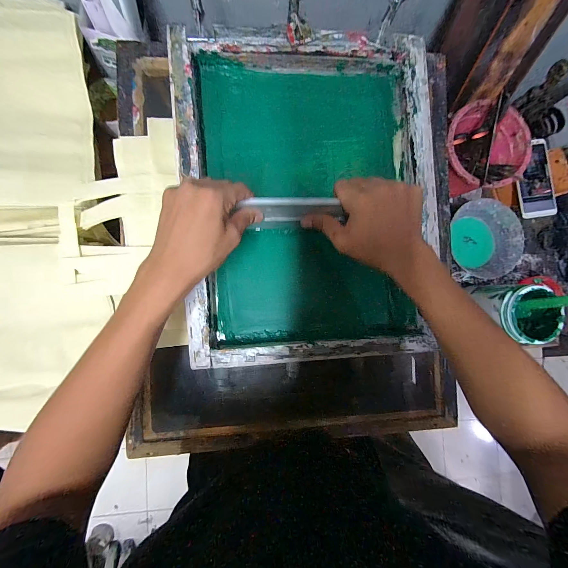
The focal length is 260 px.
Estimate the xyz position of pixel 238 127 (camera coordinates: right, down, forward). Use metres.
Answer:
(-0.068, -0.232, 0.379)

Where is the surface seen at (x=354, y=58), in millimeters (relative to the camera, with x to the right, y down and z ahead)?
(101, -324, 369)

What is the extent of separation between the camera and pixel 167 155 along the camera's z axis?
1.189 feet

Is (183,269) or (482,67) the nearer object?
(183,269)

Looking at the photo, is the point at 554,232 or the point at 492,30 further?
the point at 554,232

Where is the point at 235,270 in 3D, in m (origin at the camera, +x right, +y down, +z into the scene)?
(-0.069, -0.020, 0.371)

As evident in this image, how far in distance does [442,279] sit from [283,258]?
0.663 feet

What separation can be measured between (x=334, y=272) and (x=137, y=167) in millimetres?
316

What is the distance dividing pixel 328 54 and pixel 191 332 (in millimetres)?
424

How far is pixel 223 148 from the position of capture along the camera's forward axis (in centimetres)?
37.4

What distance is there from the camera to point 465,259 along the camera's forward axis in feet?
1.786

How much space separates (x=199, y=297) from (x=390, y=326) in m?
0.265

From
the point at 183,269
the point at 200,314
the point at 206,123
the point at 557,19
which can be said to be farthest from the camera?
the point at 557,19

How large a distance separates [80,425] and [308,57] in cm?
50.5

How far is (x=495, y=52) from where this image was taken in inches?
17.48

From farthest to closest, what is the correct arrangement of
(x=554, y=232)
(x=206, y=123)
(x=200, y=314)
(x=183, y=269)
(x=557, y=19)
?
(x=554, y=232), (x=557, y=19), (x=206, y=123), (x=200, y=314), (x=183, y=269)

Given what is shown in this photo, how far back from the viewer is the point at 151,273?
0.236 meters

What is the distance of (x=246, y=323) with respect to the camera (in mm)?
374

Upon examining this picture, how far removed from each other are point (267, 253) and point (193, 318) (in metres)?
0.136

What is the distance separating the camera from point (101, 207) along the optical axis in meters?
0.373

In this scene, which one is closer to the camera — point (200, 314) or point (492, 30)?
point (200, 314)

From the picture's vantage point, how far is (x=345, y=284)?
0.373m

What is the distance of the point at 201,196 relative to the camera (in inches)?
9.09
